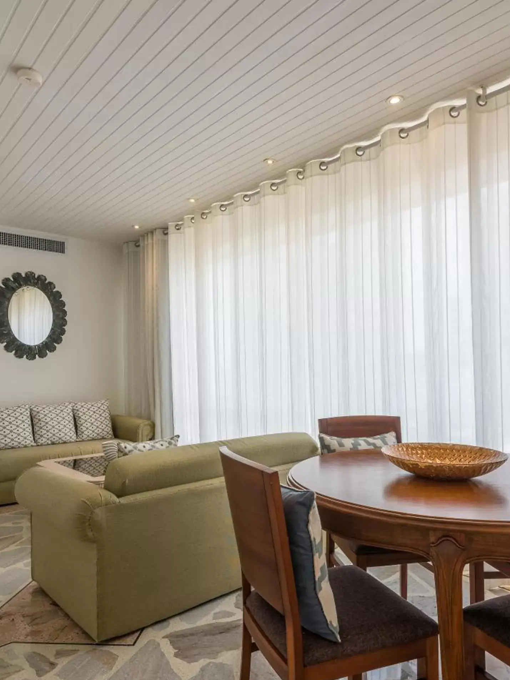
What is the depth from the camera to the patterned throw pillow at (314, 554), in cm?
121.2
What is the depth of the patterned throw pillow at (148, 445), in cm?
254.3
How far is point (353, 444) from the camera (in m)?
2.36
